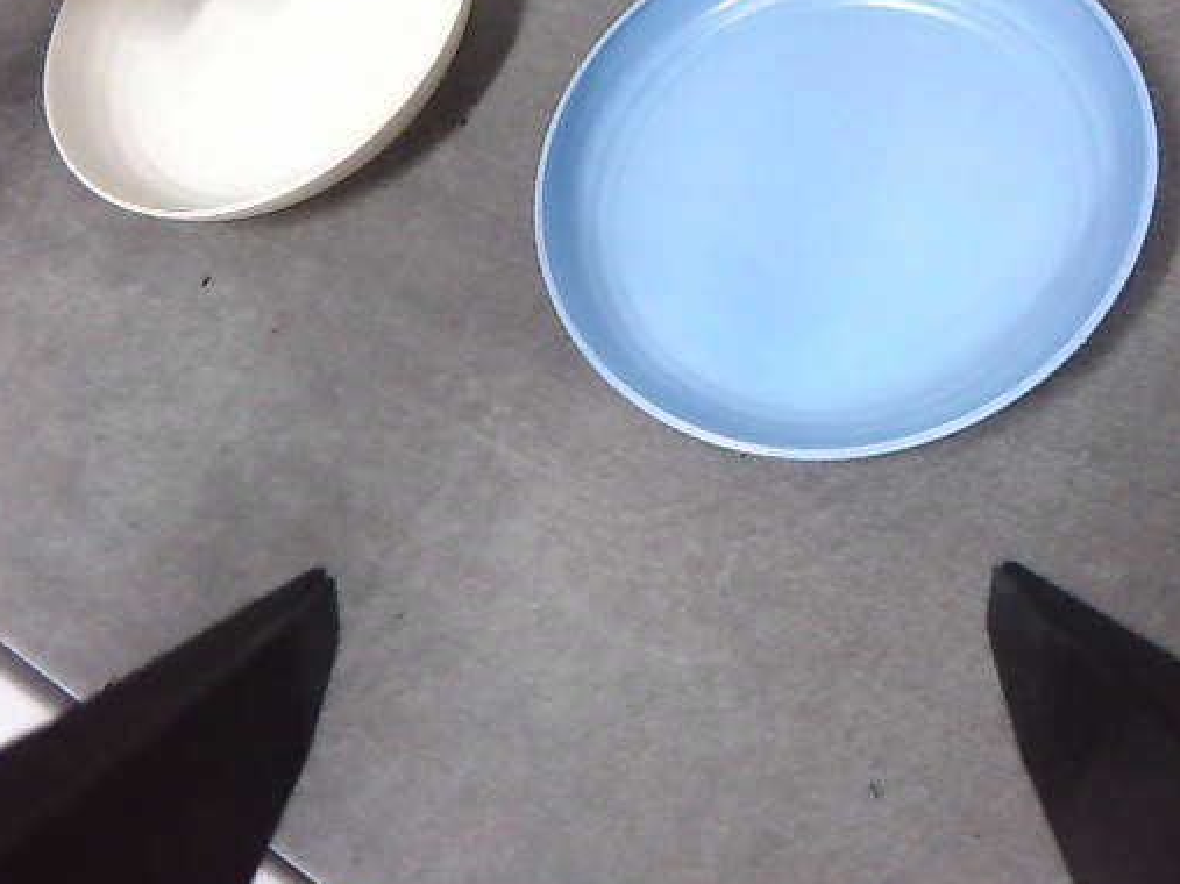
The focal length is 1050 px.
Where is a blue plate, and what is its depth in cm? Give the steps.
Pixel: (855, 177)
Endpoints: (536, 186), (1157, 186)
Size in the image = 1157 - 536 = 621 px
Real size ≈ 19.9 cm
Depth = focal length * real size / size in the image = 1050 * 19.9 / 621 = 33.6 cm
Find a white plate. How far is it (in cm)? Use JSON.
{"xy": [275, 15], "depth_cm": 45.9}
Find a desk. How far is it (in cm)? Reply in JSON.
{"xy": [601, 587], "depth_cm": 33.9}
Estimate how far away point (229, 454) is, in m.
0.39
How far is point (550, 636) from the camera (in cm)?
33.7
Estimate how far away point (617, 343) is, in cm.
35.2
